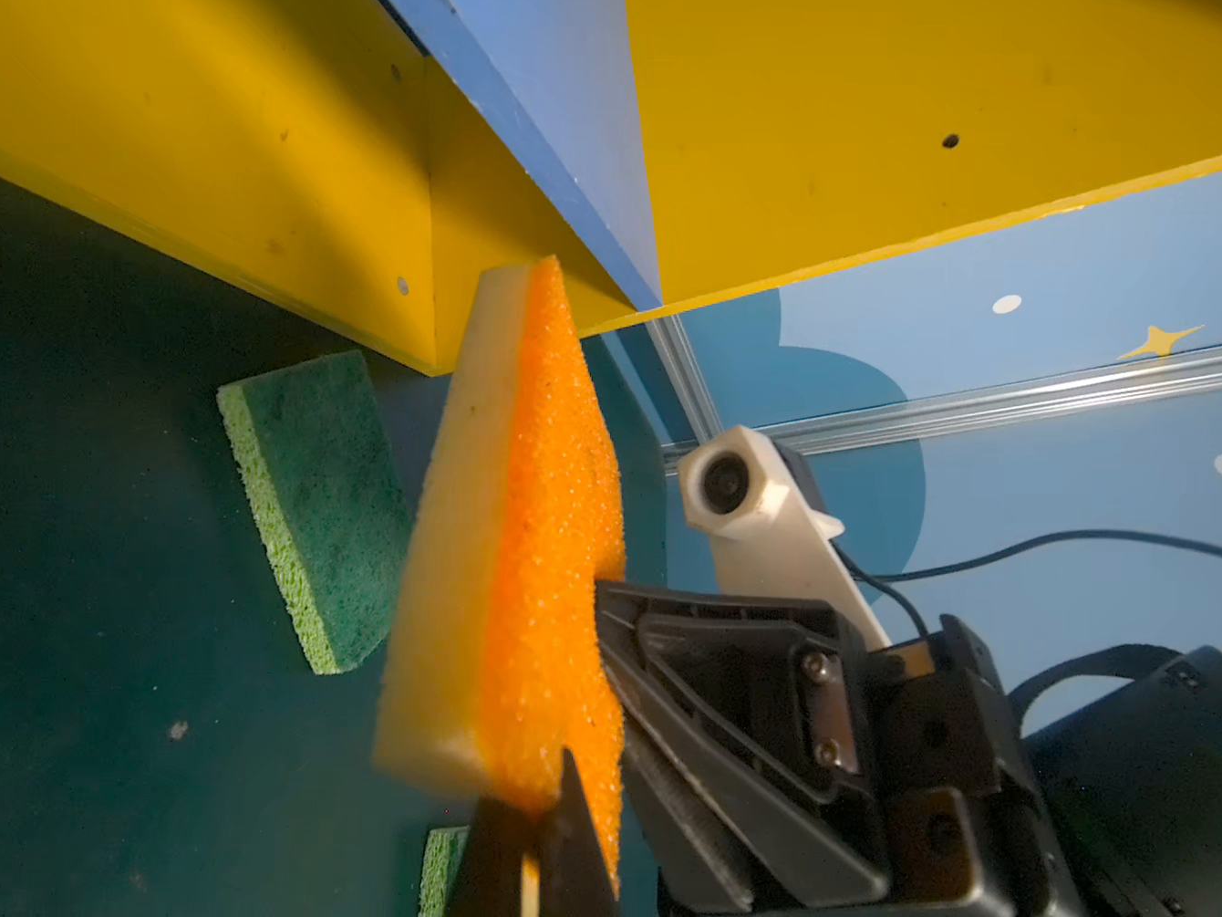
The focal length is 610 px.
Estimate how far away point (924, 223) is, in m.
0.255
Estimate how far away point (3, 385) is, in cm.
17.2
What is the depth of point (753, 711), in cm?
14.6
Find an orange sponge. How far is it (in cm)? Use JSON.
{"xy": [497, 691], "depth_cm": 7.5}
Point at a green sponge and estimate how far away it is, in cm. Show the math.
Position in the image: (303, 412)
Opposite edges: (287, 368), (373, 650)
Apparent size = sqrt((373 - 287)**2 + (650 - 368)**2) = 295 px
True size ~ 11.4 cm
Depth = focal length * true size / apparent size = 610 * 11.4 / 295 = 23.6 cm
